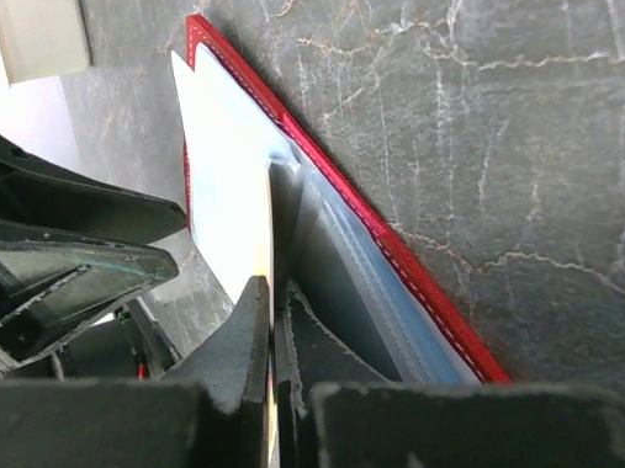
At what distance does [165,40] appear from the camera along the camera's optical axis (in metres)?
0.216

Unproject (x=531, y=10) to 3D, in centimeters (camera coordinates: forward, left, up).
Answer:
(7.4, -3.0, 3.1)

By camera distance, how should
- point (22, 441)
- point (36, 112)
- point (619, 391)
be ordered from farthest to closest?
point (36, 112), point (619, 391), point (22, 441)

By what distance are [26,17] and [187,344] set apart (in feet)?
0.795

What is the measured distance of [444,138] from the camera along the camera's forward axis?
9.5 cm

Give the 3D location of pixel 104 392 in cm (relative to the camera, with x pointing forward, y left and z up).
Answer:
(3.4, 1.3, -1.0)

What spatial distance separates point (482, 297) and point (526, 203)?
21 millimetres

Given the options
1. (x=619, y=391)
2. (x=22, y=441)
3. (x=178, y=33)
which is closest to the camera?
(x=22, y=441)

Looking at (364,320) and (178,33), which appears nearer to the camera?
(364,320)

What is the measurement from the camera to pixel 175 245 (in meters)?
0.292

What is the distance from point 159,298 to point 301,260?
0.875 ft

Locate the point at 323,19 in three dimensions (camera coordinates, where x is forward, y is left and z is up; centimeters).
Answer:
(11.6, -0.2, 4.7)

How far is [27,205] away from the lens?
0.234 meters

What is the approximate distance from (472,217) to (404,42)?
1.33 inches

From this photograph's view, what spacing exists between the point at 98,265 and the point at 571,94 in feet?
0.610

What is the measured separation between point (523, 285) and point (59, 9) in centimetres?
37.3

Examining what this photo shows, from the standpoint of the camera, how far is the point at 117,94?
32.5 centimetres

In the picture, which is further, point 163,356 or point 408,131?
point 163,356

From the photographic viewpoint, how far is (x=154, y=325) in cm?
43.5

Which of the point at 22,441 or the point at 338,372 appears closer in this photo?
the point at 22,441

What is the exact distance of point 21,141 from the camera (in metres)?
0.644

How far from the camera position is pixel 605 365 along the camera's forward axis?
0.079m

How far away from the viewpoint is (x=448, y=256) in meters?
0.102
